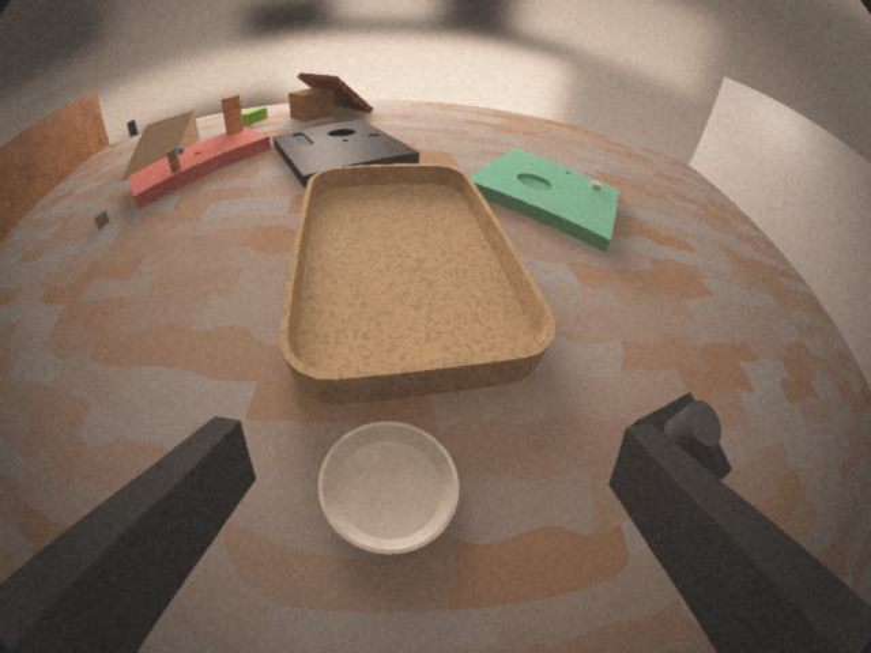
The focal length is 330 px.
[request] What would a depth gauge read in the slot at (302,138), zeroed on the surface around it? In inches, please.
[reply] 0.2 inches
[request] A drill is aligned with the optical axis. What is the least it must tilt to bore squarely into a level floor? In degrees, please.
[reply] 41 degrees
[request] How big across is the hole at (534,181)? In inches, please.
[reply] 1.8 inches
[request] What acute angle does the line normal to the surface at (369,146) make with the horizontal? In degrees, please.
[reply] 90 degrees
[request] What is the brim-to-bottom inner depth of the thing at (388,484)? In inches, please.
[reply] 0.3 inches
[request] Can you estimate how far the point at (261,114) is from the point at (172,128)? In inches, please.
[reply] 7.5 inches
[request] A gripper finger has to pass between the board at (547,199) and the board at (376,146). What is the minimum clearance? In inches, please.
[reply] 3.2 inches
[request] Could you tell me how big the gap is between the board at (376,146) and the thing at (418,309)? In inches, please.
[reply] 0.9 inches
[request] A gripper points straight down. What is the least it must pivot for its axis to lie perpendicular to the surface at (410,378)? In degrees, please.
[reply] 89 degrees
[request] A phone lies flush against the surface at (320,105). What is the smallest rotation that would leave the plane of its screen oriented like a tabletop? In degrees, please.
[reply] 90 degrees
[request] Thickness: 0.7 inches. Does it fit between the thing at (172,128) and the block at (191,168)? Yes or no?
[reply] No
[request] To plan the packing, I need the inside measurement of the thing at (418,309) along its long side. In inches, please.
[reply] 9.6 inches
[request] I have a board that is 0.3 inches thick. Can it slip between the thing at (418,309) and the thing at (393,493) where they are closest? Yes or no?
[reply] Yes
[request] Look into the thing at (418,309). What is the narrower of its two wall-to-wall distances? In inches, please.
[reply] 6.0 inches
